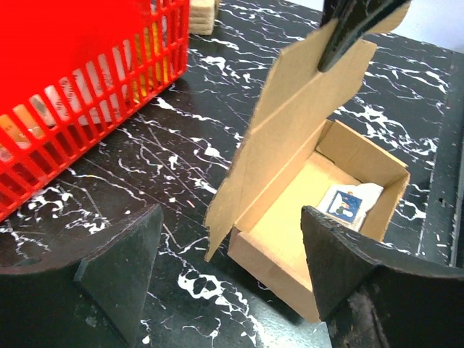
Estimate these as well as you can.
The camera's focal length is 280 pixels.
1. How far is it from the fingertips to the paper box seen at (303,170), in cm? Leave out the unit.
20.3
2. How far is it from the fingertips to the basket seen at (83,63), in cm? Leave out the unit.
21.6
